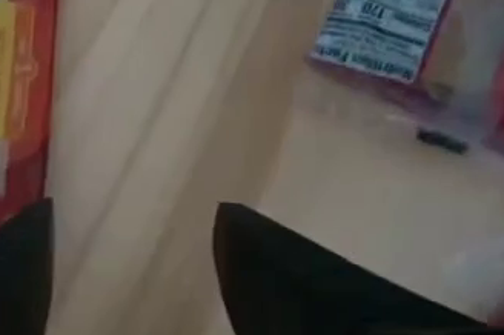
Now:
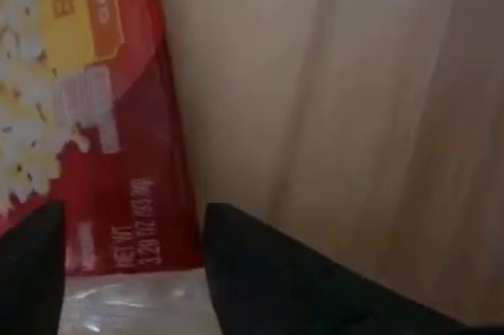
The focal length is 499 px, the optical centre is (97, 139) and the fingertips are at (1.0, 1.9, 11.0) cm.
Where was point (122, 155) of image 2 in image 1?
[3, 200]
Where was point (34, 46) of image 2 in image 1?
out of view
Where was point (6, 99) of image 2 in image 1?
out of view
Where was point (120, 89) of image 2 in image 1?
[13, 160]
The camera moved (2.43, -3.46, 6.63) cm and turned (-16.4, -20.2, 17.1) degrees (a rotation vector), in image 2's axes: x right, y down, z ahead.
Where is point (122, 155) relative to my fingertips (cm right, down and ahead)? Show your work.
In image 1: (3, 200)
Lens distortion: small
With the camera's turn undone = (3, 200) rotated by (16.4, 20.2, -17.1) degrees = (180, 55)
Shift in y = 55 - 155 = -100 px
Pixels from centre = 55 - 139 = -84 px
Depth = (focal length × move down - pixels from centre × move ahead) / shift = (499 × (-3.46) - (-84) × 6.63) / (-100) = (-1726.54 - (-556.92)) / (-100) = -1169.62 / (-100) = 11.7 cm
Right of the camera = (x - centre x) × depth / focal length = (122 - 97) × 11.7 / 499 = 0.6 cm
Down from the camera = (y - centre y) × depth / focal length = (155 - 139) × 11.7 / 499 = 0.4 cm
From the fingertips = (right, down, depth) - fingertips = (0.6, 0.4, 11.7) - (1.0, 1.9, 11.0) = (-0.4, -1.5, 0.7) cm
Would the fingertips close on that exact spot? maybe
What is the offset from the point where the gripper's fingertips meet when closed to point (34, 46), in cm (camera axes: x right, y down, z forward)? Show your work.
In image 1: out of view, so can't triangulate
Estimated depth ≈ 13.0 cm
Right of the camera = (x - centre x) × depth / focal length = (34 - 97) × 13.0 / 499 = -1.6 cm
Down from the camera = (y - centre y) × depth / focal length = (46 - 139) × 13.0 / 499 = -2.4 cm
From the fingertips = (right, down, depth) - fingertips = (-1.6, -2.4, 13.0) - (1.0, 1.9, 11.0) = (-2.6, -4.3, 2.0) cm
Would the fingertips close on that exact spot? no
